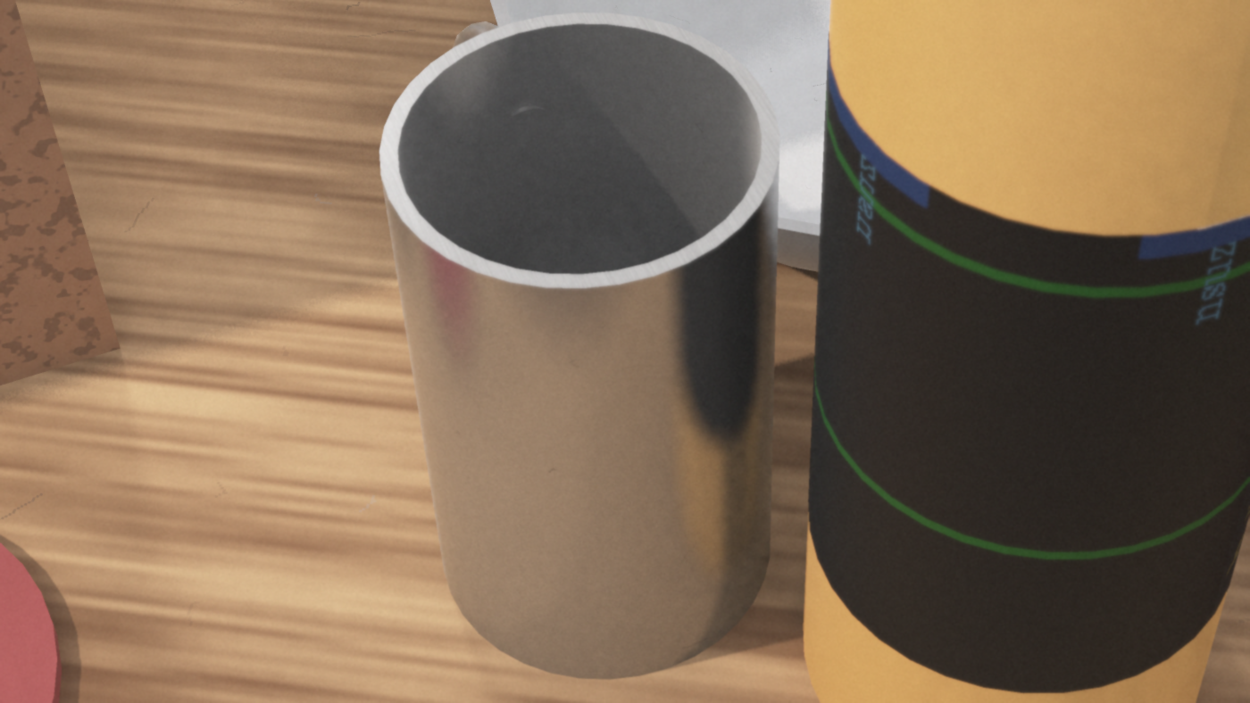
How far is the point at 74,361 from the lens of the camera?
492 millimetres

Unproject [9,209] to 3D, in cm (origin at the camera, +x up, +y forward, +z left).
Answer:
(2.9, 45.5, 12.4)

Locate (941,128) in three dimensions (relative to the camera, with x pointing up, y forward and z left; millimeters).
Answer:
(29, 297, -42)

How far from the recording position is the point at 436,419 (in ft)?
1.305

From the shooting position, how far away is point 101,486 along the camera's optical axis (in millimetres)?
469

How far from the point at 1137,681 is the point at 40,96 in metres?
0.233

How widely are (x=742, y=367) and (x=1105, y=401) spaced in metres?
0.078

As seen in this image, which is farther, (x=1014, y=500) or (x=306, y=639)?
(x=306, y=639)

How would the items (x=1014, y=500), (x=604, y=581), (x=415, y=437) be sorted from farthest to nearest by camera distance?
(x=415, y=437) → (x=604, y=581) → (x=1014, y=500)

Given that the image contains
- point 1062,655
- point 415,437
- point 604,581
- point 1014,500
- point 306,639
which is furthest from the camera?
point 415,437

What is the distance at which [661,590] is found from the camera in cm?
41.4

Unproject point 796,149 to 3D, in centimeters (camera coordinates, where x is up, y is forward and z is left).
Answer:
(4.7, 52.3, -4.0)

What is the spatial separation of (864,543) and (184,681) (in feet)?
0.467

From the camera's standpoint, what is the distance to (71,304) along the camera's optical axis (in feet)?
1.573

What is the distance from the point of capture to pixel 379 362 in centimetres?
48.9

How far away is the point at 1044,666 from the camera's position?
1.229 ft

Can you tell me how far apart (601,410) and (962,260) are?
0.083 metres

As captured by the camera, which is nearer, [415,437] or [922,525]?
[922,525]

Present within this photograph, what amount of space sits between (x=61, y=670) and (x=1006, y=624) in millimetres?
186

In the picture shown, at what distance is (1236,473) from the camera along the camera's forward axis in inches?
13.86

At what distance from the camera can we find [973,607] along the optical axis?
367 millimetres
